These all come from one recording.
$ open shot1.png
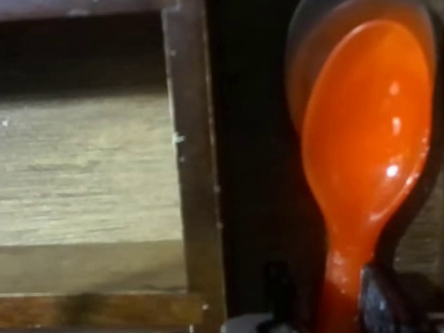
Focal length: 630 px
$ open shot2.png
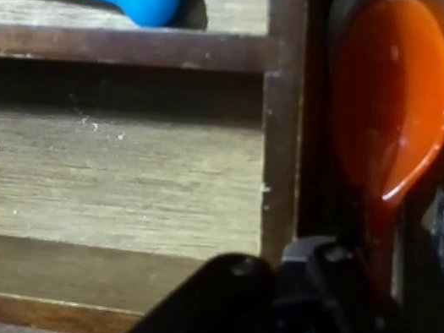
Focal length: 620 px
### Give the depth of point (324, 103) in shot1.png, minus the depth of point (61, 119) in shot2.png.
-1.8 inches

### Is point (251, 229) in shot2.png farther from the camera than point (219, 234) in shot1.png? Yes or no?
yes

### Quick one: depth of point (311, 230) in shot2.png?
6.6 inches

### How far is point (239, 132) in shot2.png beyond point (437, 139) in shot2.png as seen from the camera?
1.1 inches

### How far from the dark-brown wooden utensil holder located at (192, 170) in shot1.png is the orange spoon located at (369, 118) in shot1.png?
1.9 inches

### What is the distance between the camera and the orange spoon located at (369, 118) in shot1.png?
6.2 inches

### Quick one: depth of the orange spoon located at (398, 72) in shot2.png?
6.3 inches

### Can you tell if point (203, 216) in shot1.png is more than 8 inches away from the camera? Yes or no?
no

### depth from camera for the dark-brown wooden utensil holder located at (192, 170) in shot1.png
5.6 inches

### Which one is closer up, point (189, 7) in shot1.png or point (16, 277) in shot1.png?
point (189, 7) in shot1.png

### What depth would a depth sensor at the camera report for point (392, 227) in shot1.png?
7.1 inches

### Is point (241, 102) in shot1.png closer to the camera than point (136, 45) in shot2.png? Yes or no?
no

